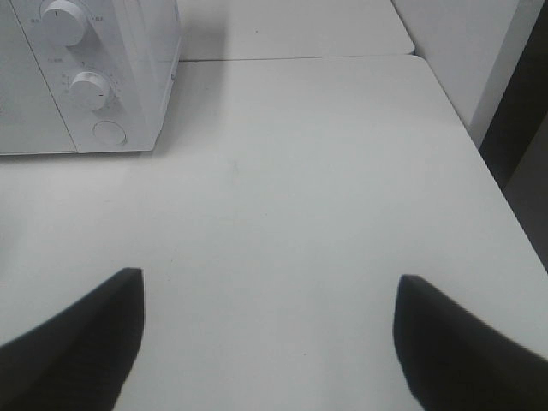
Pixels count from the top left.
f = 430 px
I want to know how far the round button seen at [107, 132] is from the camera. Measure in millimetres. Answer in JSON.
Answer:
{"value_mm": 500}
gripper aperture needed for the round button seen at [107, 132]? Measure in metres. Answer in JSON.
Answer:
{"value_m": 0.035}
